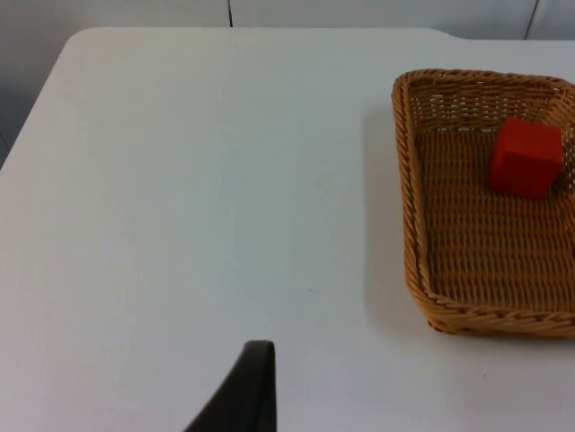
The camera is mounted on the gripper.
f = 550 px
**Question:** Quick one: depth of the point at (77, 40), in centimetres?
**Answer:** 69.8 cm

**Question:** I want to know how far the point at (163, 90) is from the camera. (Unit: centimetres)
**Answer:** 63.7 cm

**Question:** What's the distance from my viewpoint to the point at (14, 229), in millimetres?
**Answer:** 498 mm

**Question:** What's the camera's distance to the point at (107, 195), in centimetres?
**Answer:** 52.8 cm

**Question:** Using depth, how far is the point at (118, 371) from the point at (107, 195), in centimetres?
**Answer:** 18.5 cm

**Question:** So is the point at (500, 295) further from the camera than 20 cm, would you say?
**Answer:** yes

